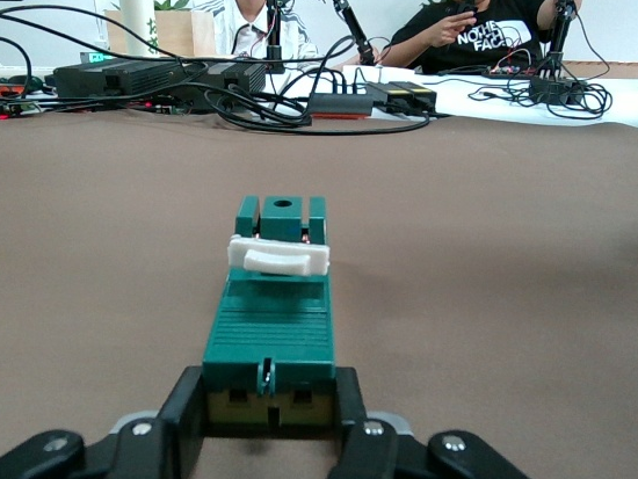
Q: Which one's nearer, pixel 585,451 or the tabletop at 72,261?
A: pixel 585,451
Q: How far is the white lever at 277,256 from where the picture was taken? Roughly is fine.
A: 7 in
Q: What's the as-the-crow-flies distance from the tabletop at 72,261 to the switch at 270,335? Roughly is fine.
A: 6 in
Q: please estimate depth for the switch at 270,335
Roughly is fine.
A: 6 in
